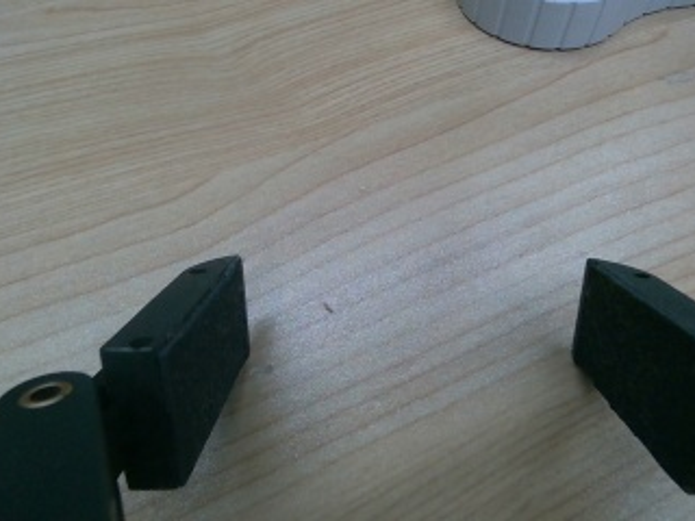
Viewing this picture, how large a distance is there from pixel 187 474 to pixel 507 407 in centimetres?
6.8

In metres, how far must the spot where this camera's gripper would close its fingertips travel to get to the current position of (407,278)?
0.005

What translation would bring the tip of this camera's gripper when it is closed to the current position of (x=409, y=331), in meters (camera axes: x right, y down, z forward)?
(0.000, 0.009, -0.002)

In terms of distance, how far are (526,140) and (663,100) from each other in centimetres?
4.9

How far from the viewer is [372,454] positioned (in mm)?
99

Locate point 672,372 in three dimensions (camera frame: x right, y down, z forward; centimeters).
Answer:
(4.6, 1.6, 6.4)

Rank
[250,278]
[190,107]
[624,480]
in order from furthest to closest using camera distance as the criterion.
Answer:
[190,107], [250,278], [624,480]

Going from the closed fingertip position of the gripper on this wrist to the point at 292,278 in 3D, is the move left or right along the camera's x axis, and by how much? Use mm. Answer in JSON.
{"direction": "left", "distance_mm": 28}

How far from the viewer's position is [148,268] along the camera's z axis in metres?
0.12

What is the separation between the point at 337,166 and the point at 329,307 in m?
0.04

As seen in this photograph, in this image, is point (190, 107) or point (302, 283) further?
point (190, 107)

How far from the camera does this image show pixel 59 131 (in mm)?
142

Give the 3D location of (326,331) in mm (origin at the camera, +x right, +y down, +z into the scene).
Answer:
(-5, 17, 112)

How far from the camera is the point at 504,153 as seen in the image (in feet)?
0.44

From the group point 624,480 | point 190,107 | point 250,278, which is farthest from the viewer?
point 190,107

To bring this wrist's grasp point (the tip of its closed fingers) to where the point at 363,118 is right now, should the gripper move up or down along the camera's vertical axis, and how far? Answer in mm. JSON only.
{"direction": "up", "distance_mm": 50}

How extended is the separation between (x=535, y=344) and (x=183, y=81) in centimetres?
13.0

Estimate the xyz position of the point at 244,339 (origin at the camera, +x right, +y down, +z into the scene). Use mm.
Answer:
(-20, 16, 94)

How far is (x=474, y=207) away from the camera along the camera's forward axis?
12.6 cm

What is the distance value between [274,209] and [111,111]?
6.3cm

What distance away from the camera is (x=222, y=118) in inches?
5.63

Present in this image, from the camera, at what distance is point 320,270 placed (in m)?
0.12

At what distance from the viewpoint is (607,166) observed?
0.430 feet

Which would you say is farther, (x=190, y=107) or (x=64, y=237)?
(x=190, y=107)

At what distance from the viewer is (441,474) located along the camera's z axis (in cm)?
9.7
